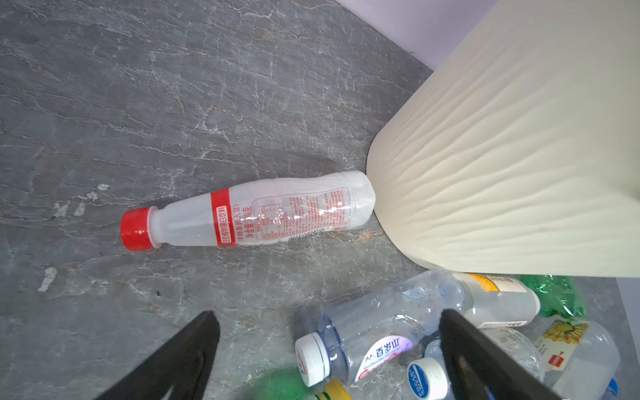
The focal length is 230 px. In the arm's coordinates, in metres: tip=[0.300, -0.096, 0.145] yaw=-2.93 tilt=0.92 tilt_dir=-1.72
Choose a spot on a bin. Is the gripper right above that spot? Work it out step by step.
Bin: at (519, 155)
Where the gripper would land: (260, 308)
Offset right in the picture ≈ 0.119 m
Offset up in the picture ≈ 0.086 m
Picture right, in the arm's axes = (cos(yaw), sin(yaw)) = (cos(-2.93), sin(-2.93)) = (-0.978, -0.210)
Picture up, in the arm's axes = (-sin(yaw), cos(yaw)) = (0.210, -0.978)
Move = offset right × picture right + offset up × picture up = 0.119 × (-0.978, -0.210) + 0.086 × (0.210, -0.978) = (-0.098, -0.109) m
Goal = tip + move = (0.300, -0.096) + (-0.098, -0.109) = (0.202, -0.205) m
Length of the move = √((-0.098)² + (-0.109)²) = 0.147 m
Lined up (within 0.02 m)? 0.147 ≥ 0.02, so no
